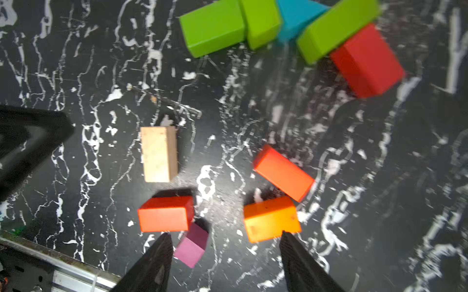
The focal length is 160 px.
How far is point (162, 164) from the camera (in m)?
0.182
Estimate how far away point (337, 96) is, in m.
0.188
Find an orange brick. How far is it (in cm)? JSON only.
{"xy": [271, 219], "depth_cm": 18.2}
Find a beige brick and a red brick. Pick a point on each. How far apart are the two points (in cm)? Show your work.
Beige brick: at (158, 153), depth ~ 18.0 cm
Red brick: at (367, 61), depth ~ 15.5 cm
Offset across the image ~ 22.4 cm
Depth offset = 18.0 - 15.5 = 2.5 cm
Straight-line distance = sqrt(offset across the image**2 + depth offset**2) = sqrt(22.4**2 + 2.5**2) = 22.5 cm
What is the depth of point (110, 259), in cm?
24.0
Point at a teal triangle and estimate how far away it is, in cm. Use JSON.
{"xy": [296, 17], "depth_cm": 15.4}
